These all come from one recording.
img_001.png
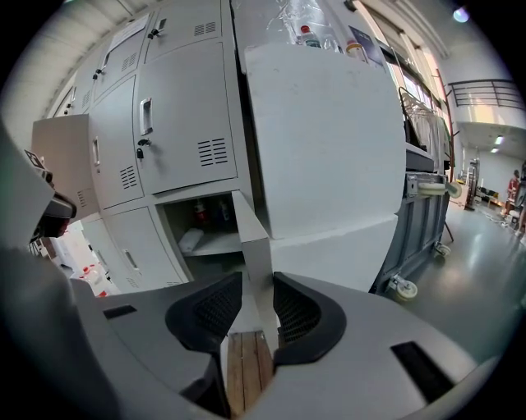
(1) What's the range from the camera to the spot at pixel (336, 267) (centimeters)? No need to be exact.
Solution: That's 35 cm.
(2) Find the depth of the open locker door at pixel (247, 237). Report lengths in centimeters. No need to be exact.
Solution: Estimated at 10 cm.
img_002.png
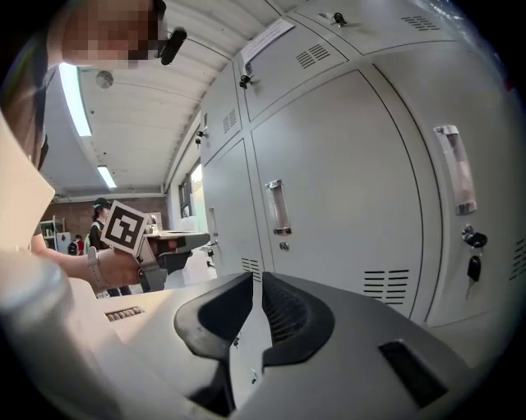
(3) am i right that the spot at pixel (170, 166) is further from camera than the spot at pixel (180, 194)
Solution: No.
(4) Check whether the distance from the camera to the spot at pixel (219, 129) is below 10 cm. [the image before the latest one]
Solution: No.
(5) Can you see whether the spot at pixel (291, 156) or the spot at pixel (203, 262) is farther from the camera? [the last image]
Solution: The spot at pixel (203, 262) sits farther back.
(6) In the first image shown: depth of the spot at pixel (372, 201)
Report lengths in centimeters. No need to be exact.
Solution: The depth is 30 cm.
